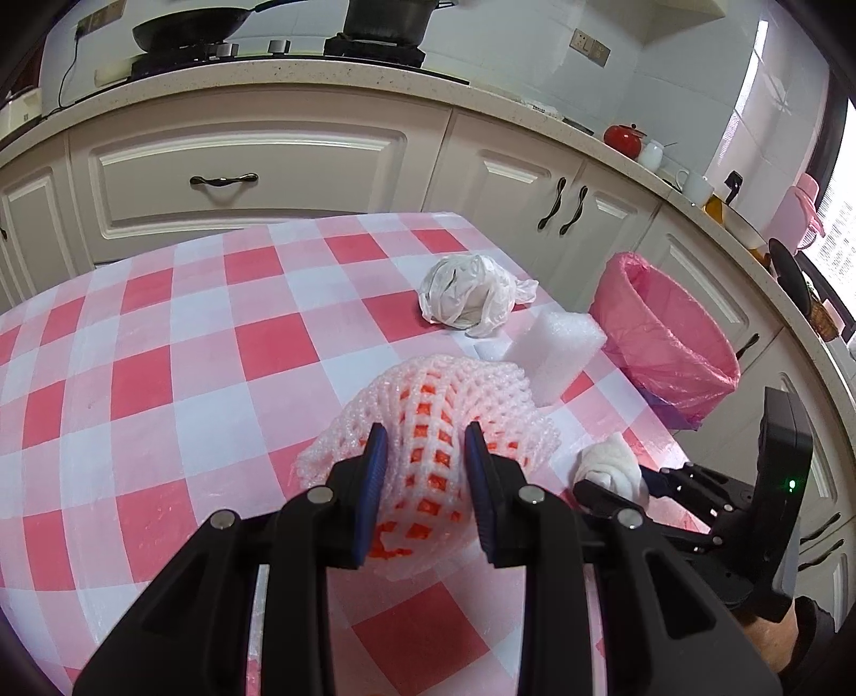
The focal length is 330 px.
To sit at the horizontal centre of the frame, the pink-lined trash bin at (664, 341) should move left.
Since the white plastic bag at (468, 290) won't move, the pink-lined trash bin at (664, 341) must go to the left in the image to meet it.
